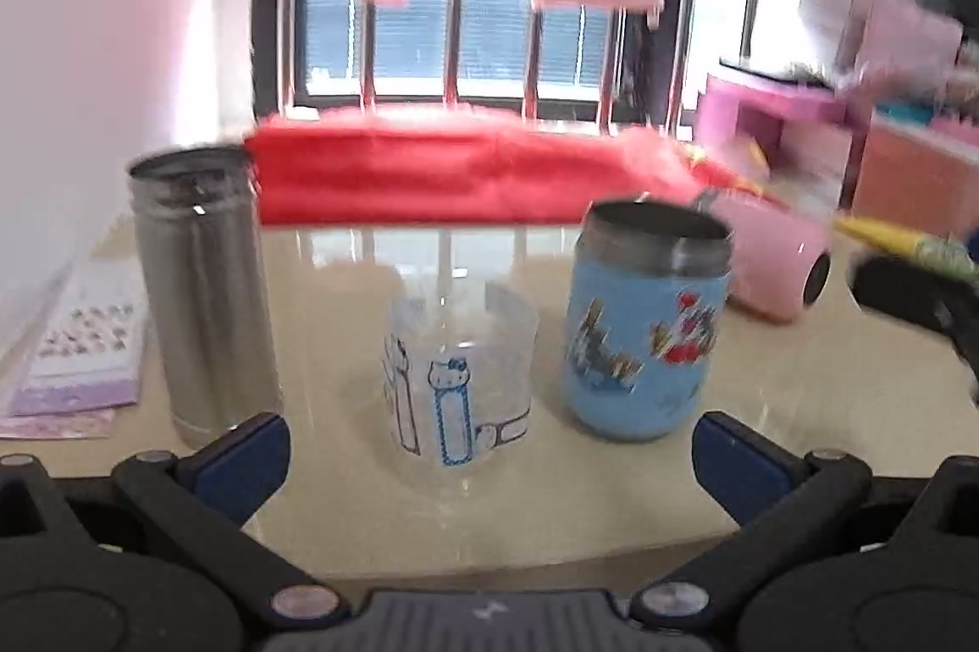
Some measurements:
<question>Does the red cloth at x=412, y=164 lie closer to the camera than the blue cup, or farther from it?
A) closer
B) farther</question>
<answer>B) farther</answer>
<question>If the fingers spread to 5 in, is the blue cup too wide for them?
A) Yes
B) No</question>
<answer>B) No</answer>
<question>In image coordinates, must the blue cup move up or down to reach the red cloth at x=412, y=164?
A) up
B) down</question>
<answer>A) up</answer>
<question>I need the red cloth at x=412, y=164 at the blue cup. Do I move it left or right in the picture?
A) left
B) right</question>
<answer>B) right</answer>
